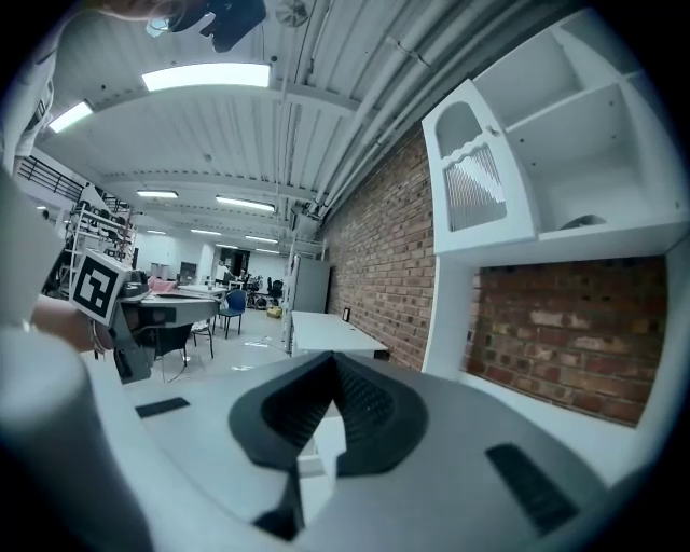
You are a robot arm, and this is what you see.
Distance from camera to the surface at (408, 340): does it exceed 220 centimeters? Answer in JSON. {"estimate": false}
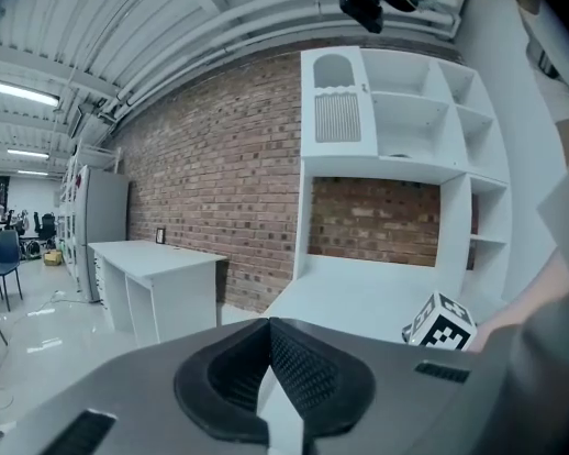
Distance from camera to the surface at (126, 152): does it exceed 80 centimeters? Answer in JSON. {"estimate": true}
